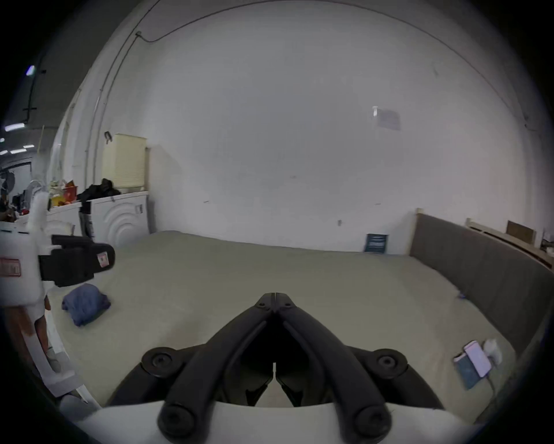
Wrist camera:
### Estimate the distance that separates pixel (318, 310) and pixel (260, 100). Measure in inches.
50.8 inches.

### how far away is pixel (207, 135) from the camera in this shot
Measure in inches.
42.2 inches.

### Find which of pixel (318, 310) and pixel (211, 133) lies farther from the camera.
Pixel (211, 133).

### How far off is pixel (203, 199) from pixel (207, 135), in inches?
19.6 inches.

